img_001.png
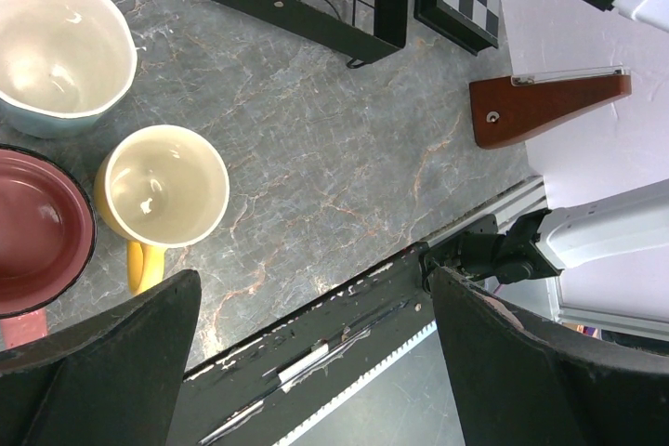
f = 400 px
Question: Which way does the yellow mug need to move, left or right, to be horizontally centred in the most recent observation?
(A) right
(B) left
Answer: A

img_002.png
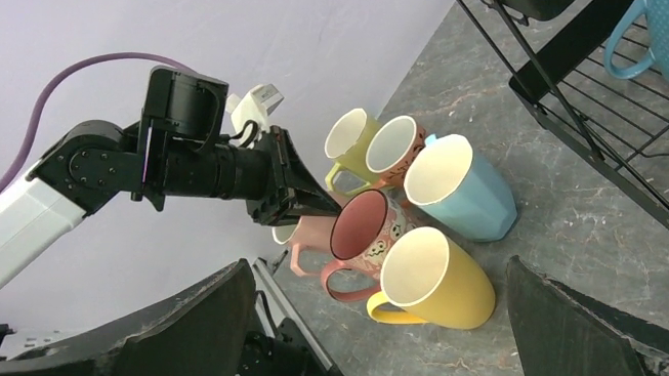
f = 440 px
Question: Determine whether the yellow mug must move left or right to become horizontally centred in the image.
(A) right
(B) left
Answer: B

